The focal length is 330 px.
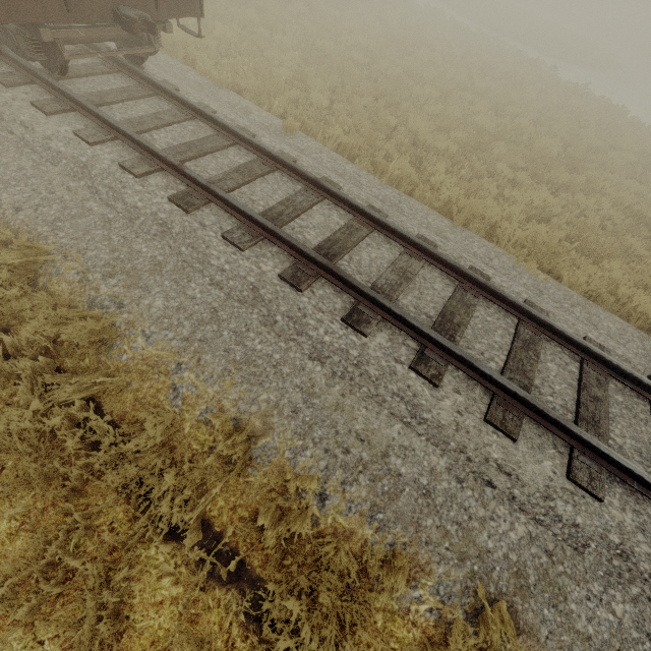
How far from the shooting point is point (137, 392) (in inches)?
137

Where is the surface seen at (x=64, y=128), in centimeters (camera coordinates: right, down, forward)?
(-395, -298, 493)

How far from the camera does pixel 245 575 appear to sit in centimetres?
295

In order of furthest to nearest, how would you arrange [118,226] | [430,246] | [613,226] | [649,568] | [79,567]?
[613,226]
[430,246]
[118,226]
[649,568]
[79,567]

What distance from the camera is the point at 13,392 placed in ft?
11.0

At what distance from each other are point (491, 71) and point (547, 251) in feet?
52.2

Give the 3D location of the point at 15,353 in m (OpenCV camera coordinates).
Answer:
(-3.29, 0.30, 3.46)

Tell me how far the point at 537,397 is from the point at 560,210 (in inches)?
256

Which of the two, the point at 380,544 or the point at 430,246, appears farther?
the point at 430,246

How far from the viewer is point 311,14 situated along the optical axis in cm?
1436

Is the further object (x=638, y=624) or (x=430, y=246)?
(x=430, y=246)

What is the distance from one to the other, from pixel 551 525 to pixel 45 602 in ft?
14.9

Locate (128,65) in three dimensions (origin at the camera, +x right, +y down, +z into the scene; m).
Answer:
(-3.72, -4.91, 6.14)

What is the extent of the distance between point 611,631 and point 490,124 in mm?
12202

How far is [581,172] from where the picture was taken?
9844 mm

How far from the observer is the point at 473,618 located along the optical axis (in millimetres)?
2811

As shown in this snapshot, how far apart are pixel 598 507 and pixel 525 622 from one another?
143 cm

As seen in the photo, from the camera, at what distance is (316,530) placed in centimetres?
306

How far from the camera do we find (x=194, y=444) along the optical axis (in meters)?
3.30

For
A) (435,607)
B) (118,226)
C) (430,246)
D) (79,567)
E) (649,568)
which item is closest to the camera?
(79,567)

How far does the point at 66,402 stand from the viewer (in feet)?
10.3

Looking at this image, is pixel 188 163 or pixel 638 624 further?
pixel 188 163
